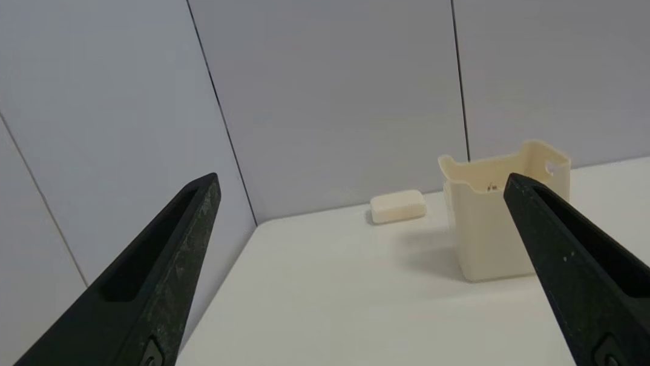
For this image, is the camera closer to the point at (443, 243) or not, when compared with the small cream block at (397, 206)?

yep

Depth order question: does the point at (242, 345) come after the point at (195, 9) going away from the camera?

nope

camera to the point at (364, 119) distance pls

26.0 inches

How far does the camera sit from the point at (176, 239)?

3.5 inches

